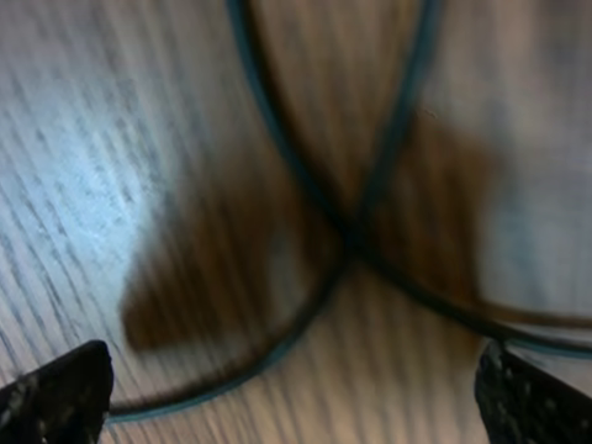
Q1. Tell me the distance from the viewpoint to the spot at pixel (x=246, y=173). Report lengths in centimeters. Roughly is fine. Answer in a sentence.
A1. It's roughly 8 centimetres from the lens.

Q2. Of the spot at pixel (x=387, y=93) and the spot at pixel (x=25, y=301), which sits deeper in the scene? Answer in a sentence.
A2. It's the spot at pixel (x=25, y=301).

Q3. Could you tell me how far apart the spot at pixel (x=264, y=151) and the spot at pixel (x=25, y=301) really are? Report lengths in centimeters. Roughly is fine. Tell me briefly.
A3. approx 7 centimetres

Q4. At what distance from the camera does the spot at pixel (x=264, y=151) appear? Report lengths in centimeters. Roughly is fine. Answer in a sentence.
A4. The camera is 8 centimetres from the spot at pixel (x=264, y=151).

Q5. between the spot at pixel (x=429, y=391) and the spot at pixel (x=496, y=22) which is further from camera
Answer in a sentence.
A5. The spot at pixel (x=429, y=391) is further away.

